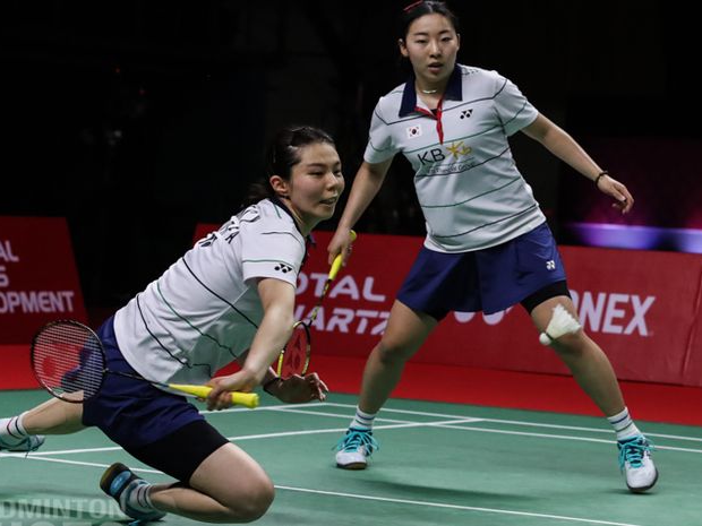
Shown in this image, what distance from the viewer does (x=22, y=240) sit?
22301 millimetres

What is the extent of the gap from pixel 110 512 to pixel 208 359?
0.94m

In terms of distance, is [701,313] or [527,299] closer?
[527,299]

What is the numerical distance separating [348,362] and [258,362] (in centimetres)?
1349

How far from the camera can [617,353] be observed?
20.6 meters

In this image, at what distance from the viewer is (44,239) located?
22.7 m

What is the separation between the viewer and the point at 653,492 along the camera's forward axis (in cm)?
1183

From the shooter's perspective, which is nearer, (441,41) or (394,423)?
(441,41)

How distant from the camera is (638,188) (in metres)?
35.9

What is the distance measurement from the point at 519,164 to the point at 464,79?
23.9 metres

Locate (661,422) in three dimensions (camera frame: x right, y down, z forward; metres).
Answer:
(1.68, 0.86, 16.84)

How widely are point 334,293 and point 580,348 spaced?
35.0ft

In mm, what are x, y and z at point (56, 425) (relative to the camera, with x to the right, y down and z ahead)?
(-957, 529, 10089)

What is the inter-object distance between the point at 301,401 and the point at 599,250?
1215 cm

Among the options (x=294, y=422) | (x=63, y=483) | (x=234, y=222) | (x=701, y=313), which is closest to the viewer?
(x=234, y=222)

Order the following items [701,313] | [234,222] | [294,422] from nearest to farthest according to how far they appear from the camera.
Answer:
1. [234,222]
2. [294,422]
3. [701,313]

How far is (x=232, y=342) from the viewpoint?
9334mm

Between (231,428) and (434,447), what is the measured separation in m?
1.09

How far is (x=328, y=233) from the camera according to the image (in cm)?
2362

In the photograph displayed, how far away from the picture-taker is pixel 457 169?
1187cm

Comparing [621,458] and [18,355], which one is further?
[18,355]

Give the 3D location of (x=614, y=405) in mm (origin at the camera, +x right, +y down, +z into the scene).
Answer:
(1014, 550, 11990)

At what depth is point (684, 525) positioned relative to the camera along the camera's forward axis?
1050 cm
